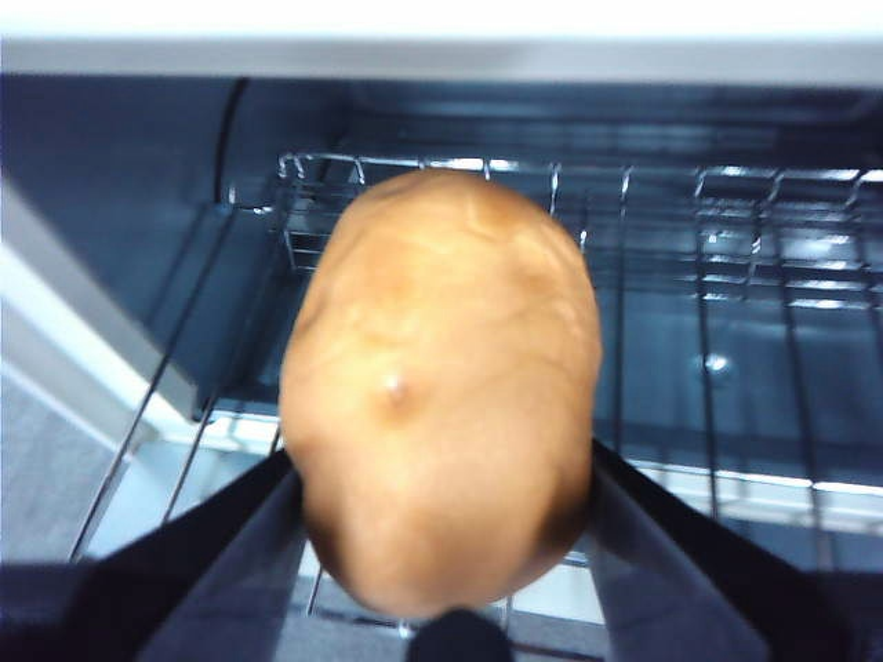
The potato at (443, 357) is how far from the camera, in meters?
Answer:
About 0.093 m from the camera.
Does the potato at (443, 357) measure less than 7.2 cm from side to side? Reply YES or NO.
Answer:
YES.
